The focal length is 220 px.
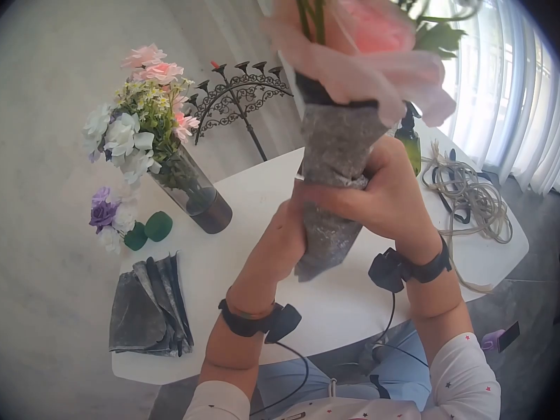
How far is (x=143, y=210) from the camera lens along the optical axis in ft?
2.12

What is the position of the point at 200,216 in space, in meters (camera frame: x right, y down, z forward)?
(-0.198, 0.016, 0.508)

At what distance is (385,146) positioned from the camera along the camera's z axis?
126mm

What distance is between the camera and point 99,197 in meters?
0.48

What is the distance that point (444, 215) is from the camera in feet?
1.24

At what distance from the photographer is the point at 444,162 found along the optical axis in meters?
0.43

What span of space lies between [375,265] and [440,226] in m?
0.29

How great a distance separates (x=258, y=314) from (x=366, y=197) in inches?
7.27

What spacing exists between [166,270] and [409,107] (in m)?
0.69

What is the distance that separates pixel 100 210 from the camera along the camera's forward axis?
43.1 cm

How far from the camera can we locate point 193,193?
0.49 meters

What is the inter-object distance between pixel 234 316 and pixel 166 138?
319 millimetres

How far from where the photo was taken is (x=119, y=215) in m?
0.48

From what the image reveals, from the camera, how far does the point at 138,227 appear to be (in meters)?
0.61

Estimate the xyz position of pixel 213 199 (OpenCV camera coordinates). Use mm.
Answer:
(-160, -27, 503)

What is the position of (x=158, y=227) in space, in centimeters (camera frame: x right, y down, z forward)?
(-38.8, 5.3, 60.7)

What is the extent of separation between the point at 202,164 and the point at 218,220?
740mm
